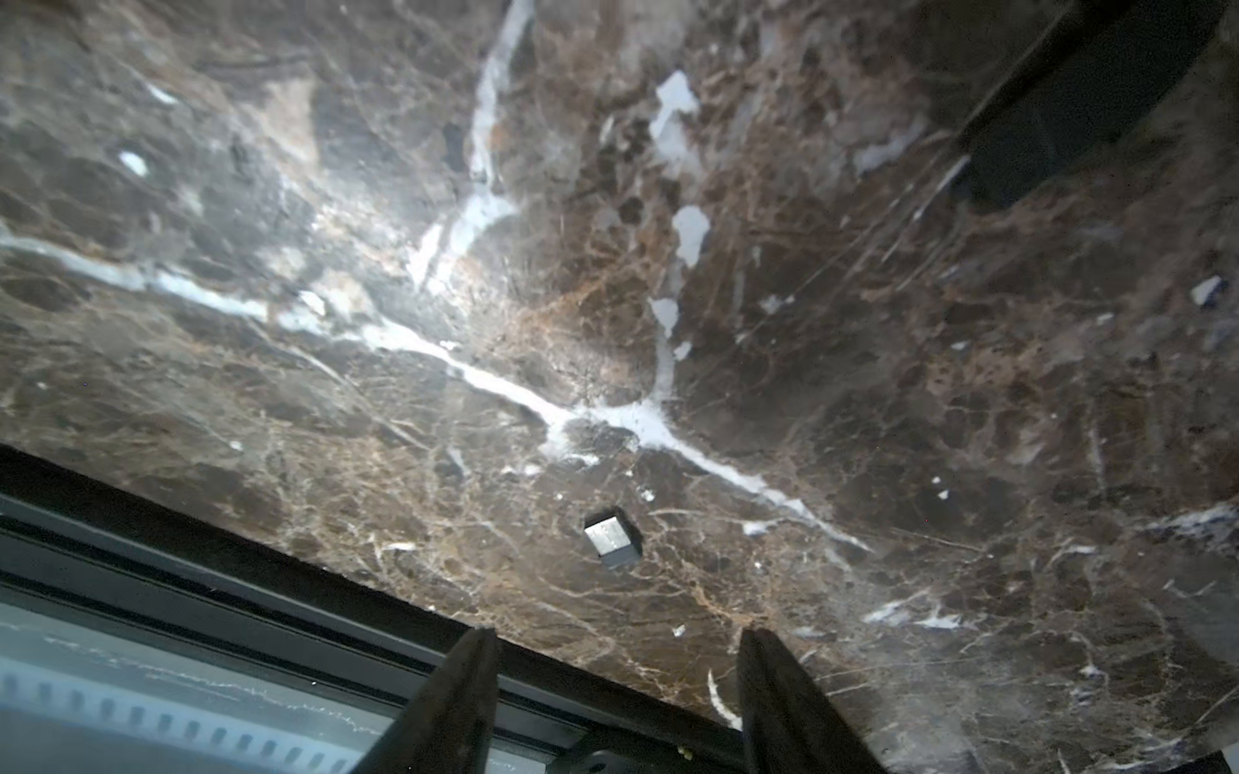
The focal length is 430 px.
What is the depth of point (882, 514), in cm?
15.1
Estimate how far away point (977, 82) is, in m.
0.09
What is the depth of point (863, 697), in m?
0.21
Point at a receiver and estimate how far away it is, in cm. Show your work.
Pixel: (610, 537)
Edges: (599, 511), (631, 563)
Apparent size = √((631 − 599)² + (563 − 511)²) = 61 px
Actual size ≈ 2.1 cm
Depth = focal length × actual size ÷ apparent size = 430 × 2.1 ÷ 61 = 14.8 cm
